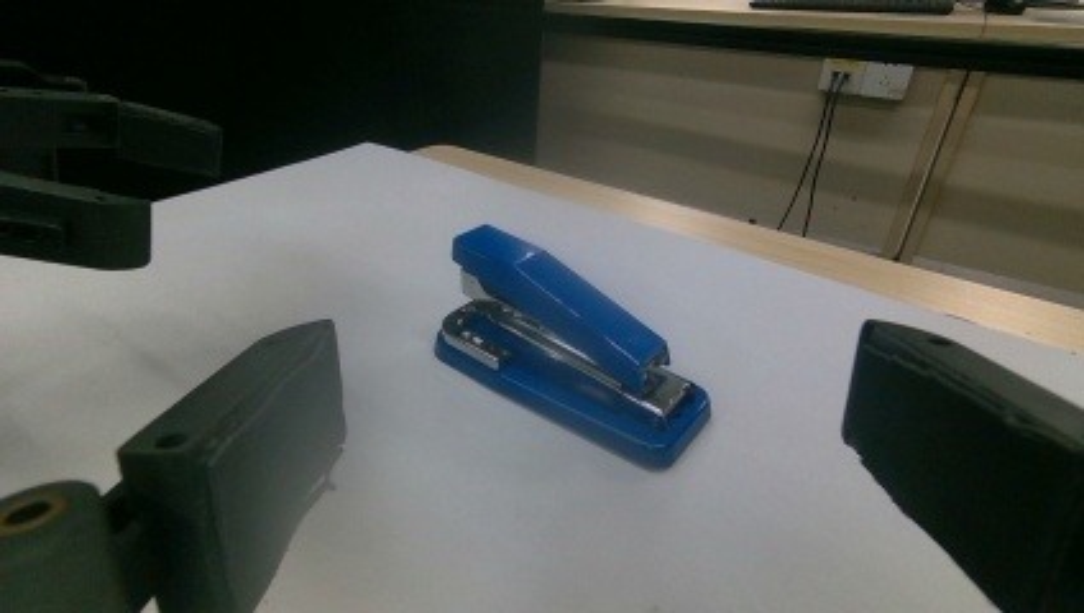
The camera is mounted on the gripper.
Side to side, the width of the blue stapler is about 2.3 inches.
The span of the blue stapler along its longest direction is 5.0 inches.
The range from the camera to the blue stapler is 10.0 inches.
